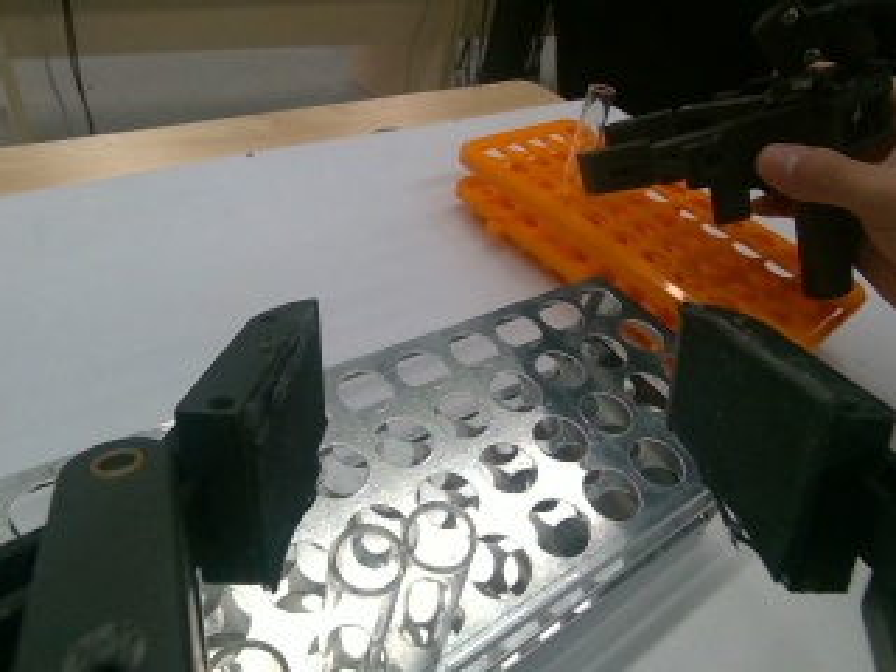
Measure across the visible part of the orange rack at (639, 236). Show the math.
Real span ≈ 24.4 cm
Opposite edges: (465, 143), (820, 340)
Apparent span = √((820 − 465)² + (340 − 143)²) = 406 px
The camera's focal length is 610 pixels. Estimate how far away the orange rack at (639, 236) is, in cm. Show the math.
Depth = focal length × real span / apparent span = 610 × 24.4 / 406 = 36.7 cm
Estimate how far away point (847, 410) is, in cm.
6.7
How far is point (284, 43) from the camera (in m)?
1.538
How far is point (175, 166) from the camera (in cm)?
42.2
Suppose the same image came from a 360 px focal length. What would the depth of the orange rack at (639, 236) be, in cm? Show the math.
Depth = focal length × real span / apparent span = 360 × 24.4 / 406 = 21.6 cm
